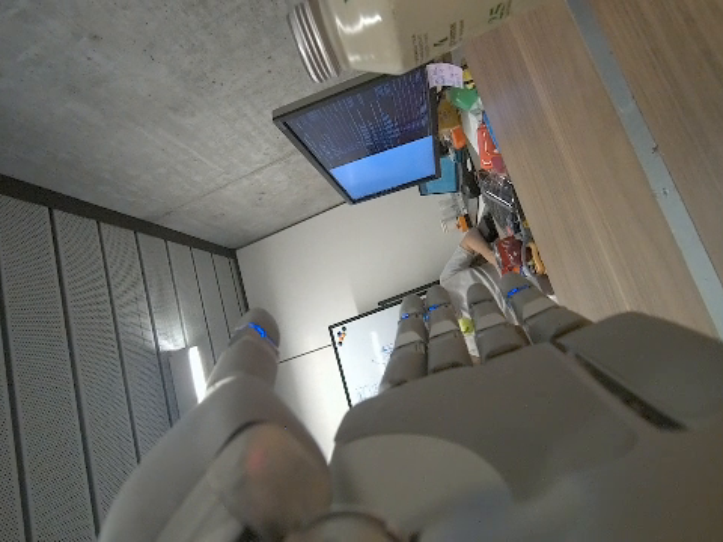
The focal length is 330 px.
Operator: Who is nearer to the camera, the spot at pixel column 684, row 83 or the lit monitor @ column 368, row 128?
1. the lit monitor @ column 368, row 128 2. the spot at pixel column 684, row 83
Robot: 2.
Operator: In the actual world, the lit monitor @ column 368, row 128 is how far from the bottle @ column 390, row 30?
1. 49 cm 2. 77 cm 3. 122 cm
Robot: 2.
Operator: i need the depth for the bottle @ column 390, row 30
1. 34 cm 2. 9 cm 3. 68 cm 4. 17 cm
Robot: 4.
Operator: Which one's nearer, the spot at pixel column 148, row 121 or the spot at pixel column 228, row 160?
1. the spot at pixel column 228, row 160 2. the spot at pixel column 148, row 121
Robot: 2.
Operator: How far from the camera would you say the spot at pixel column 170, row 136 is?
1. 30 cm 2. 140 cm 3. 64 cm
Robot: 2.
Operator: the depth at the spot at pixel column 232, row 119?
1. 61 cm 2. 219 cm 3. 143 cm 4. 93 cm
Robot: 3.
